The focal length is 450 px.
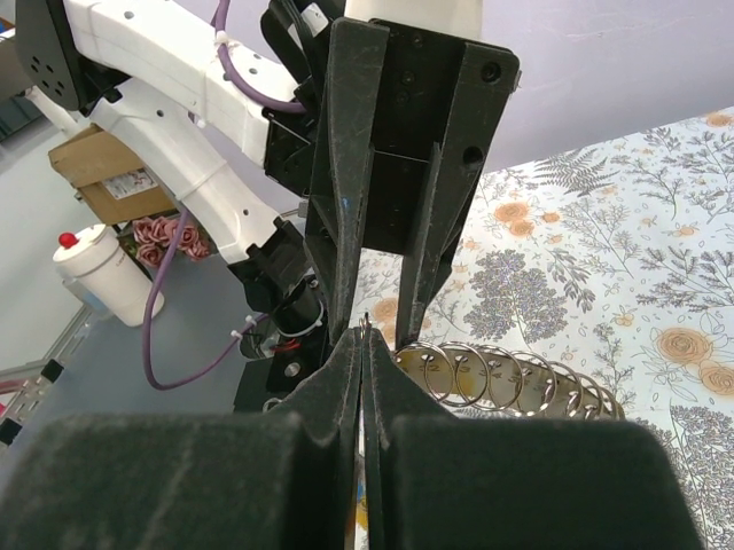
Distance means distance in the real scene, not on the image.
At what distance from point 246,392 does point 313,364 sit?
9.0 cm

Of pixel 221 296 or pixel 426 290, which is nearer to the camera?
pixel 426 290

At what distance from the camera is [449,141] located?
175mm

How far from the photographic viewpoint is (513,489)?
30 millimetres

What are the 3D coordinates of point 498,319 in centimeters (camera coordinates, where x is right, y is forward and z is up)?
(14.1, 48.5, -4.2)

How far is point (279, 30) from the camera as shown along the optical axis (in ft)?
0.867

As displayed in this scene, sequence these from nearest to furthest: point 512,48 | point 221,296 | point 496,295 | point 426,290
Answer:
point 426,290
point 496,295
point 512,48
point 221,296

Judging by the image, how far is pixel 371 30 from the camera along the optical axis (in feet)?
0.547

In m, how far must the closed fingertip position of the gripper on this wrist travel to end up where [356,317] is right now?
0.421

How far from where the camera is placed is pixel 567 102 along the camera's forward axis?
682mm

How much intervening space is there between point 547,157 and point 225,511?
0.735 m

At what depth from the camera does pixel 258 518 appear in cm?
3.0

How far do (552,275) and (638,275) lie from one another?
0.084m

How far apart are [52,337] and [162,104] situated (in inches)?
25.17

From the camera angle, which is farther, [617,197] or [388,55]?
[617,197]

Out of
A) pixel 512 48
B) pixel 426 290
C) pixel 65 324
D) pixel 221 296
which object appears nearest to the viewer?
pixel 426 290

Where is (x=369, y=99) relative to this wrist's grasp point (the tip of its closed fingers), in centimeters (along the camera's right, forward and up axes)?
(0.2, 2.2, 8.8)

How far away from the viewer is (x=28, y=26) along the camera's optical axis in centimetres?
34.5

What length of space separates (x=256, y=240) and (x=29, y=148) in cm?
177.4

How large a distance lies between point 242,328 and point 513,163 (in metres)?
0.514

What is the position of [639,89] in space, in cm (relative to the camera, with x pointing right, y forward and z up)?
(40.3, 66.0, 28.2)

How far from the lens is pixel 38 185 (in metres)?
1.546

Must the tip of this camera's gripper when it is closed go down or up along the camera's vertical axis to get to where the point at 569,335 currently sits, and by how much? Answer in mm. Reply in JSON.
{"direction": "down", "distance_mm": 35}

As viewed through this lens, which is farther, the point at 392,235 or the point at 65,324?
the point at 65,324

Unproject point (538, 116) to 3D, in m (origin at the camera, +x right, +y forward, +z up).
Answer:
(0.268, 0.701, 0.256)

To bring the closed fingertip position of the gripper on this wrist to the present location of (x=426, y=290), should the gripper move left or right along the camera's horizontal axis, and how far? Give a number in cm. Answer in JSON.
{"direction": "right", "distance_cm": 2.3}

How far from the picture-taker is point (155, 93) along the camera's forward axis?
0.412 m
